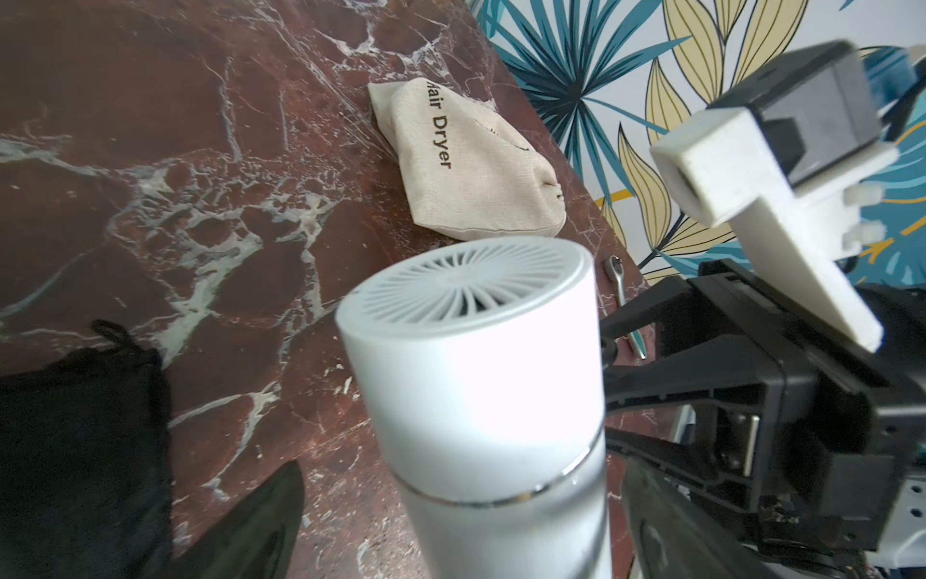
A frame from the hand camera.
Is it an upward or downward move in the gripper's image to point at the barrel at pixel [476, 375]? Move the hand up.
Tell me how far into the scene the barrel at pixel [476, 375] sits, measured from the camera. Somewhere near 6.1 centimetres.
